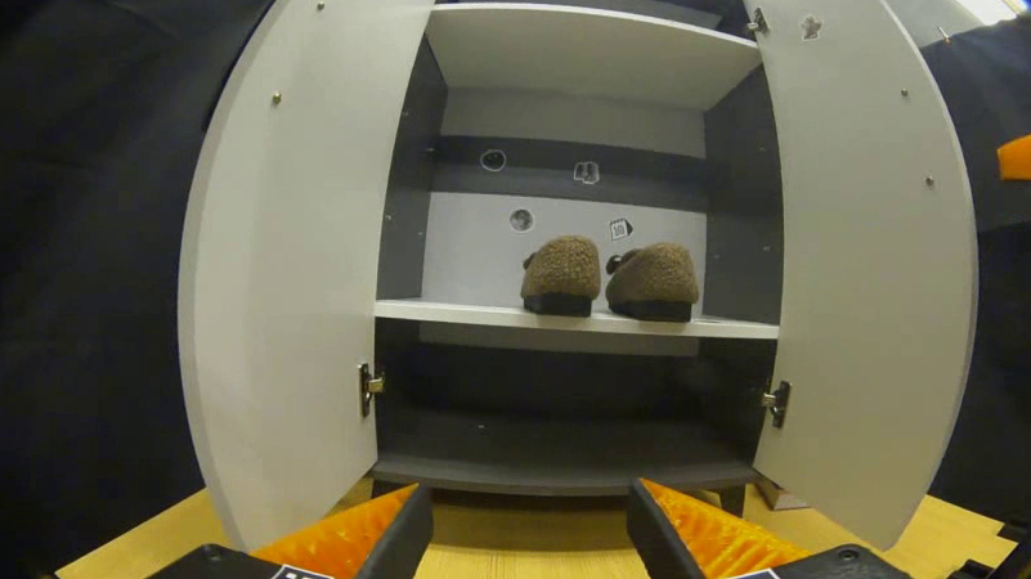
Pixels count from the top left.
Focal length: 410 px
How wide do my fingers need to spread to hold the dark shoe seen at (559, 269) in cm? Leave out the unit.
8
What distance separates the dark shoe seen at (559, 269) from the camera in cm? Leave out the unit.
40
